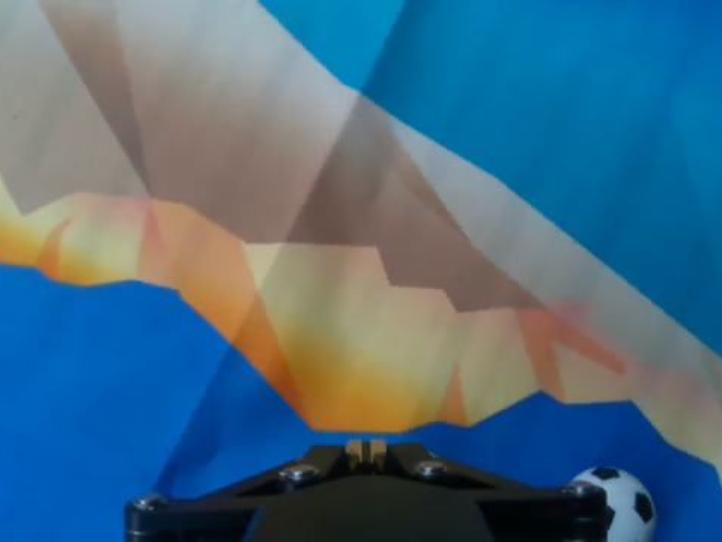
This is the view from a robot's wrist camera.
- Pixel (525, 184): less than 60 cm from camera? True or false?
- True.
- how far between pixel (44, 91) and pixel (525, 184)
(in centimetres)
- ~21.7 cm.
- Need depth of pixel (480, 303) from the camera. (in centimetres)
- ~29.5 cm.
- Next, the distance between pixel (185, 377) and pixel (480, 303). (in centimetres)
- ~13.3 cm.
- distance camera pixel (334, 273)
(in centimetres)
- ~29.8 cm.
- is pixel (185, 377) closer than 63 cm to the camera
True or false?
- True.
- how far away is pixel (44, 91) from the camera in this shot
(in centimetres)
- ~30.6 cm.
